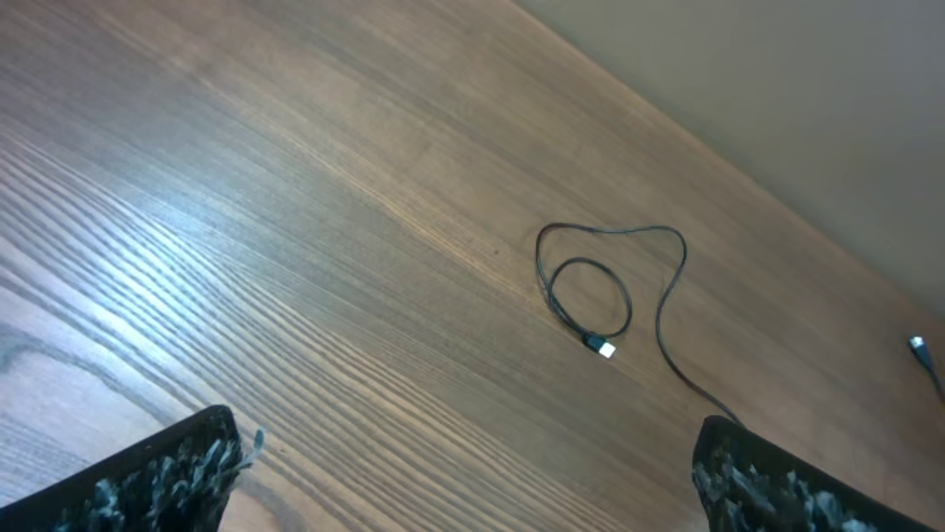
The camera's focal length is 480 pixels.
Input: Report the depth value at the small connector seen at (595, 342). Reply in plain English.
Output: From the look of it, the small connector seen at (595, 342) is 47.4 cm from the camera.
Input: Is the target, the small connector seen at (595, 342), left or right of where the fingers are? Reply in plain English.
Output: To bring the tool in line with the small connector seen at (595, 342), nudge it right.
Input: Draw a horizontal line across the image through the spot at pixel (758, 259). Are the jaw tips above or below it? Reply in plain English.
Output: In the image, the jaw tips are below the spot at pixel (758, 259).
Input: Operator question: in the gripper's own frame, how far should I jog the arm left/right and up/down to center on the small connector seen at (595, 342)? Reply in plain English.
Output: To center the small connector seen at (595, 342) on the tool axis, the gripper moves 12.0 cm right and 20.4 cm down.
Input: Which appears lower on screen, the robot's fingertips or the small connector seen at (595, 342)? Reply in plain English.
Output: The robot's fingertips are lower in the picture.
